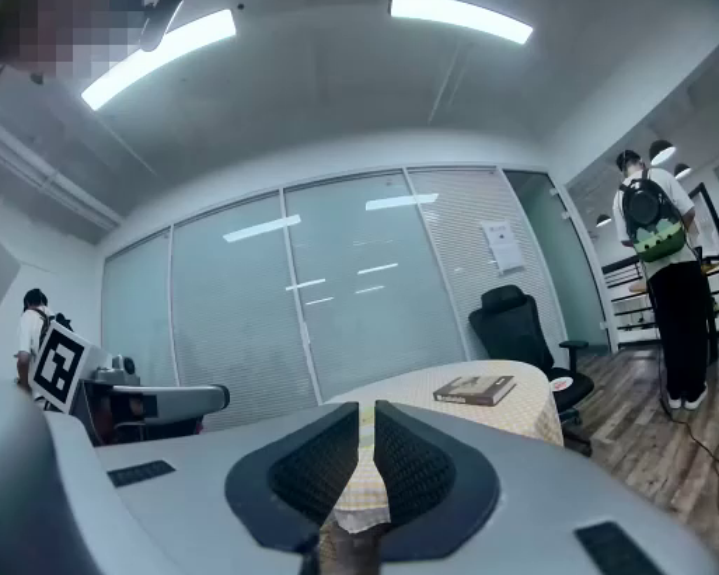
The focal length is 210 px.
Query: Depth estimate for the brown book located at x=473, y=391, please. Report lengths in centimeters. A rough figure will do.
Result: 56 centimeters.
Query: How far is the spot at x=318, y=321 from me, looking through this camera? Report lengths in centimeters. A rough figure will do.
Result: 142 centimeters.
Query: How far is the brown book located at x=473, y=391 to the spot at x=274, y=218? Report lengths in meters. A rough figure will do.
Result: 1.70 meters.
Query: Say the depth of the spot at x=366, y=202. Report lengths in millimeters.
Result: 1666 millimeters.
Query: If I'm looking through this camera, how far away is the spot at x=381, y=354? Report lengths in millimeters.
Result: 1380 millimeters.
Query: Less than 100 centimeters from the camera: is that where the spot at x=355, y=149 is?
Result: No.
